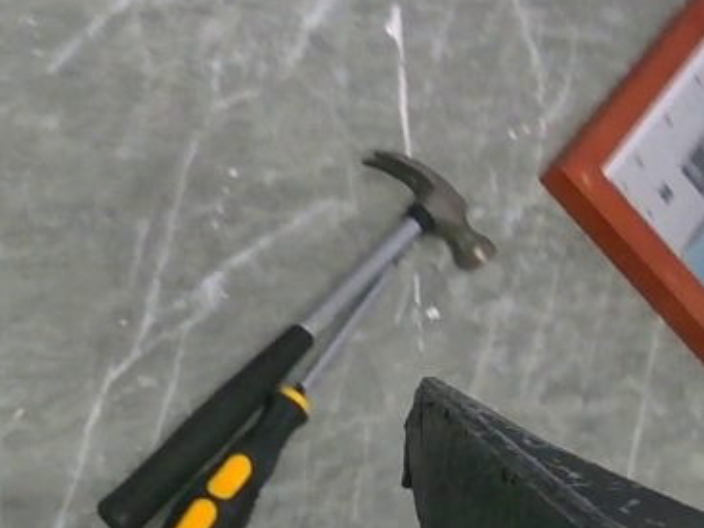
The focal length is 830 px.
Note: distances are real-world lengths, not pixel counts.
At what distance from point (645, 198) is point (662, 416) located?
0.411 ft

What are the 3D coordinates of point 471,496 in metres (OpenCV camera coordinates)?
(0.016, 0.032, 0.119)

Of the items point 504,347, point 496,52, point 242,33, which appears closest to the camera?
point 242,33

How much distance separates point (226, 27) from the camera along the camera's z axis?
43.0cm

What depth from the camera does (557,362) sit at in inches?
18.75

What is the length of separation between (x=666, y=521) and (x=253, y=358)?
307 millimetres

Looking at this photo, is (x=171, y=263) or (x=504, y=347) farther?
(x=504, y=347)

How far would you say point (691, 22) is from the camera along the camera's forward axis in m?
0.563

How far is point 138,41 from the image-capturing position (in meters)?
0.405

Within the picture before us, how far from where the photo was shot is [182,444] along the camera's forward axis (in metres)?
0.357

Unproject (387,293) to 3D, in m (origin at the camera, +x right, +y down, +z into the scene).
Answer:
(0.016, 0.015, 0.437)

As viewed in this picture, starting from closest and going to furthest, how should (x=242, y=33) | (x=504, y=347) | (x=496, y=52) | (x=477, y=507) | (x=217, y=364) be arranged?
(x=477, y=507) < (x=217, y=364) < (x=242, y=33) < (x=504, y=347) < (x=496, y=52)

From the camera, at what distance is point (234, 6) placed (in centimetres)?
43.4

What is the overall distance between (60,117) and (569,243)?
291 millimetres

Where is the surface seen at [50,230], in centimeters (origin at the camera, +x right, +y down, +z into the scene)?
(-13.8, -1.6, 36.4)

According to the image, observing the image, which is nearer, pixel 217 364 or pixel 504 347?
pixel 217 364

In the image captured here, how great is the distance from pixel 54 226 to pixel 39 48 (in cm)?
8.9

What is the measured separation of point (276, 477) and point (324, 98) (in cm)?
19.9

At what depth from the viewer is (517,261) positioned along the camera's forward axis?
1.574 feet

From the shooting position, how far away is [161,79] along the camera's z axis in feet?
1.334

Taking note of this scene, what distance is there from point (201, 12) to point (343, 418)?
0.719 ft

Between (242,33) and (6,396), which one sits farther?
(242,33)

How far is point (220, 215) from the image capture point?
0.405m
